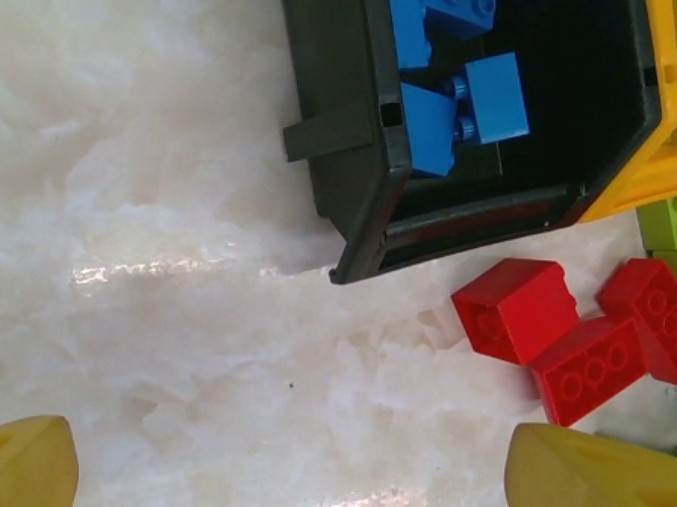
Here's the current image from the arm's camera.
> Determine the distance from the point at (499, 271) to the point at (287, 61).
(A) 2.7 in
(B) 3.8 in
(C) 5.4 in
(C) 5.4 in
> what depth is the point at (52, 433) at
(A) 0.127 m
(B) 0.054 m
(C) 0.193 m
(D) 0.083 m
(D) 0.083 m
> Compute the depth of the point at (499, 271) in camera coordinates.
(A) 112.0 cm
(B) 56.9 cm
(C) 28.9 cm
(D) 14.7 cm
(C) 28.9 cm
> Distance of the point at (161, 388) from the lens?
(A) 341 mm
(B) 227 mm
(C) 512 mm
(B) 227 mm
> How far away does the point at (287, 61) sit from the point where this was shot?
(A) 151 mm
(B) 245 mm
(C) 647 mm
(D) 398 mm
(B) 245 mm
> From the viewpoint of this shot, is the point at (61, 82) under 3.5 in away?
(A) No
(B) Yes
(A) No
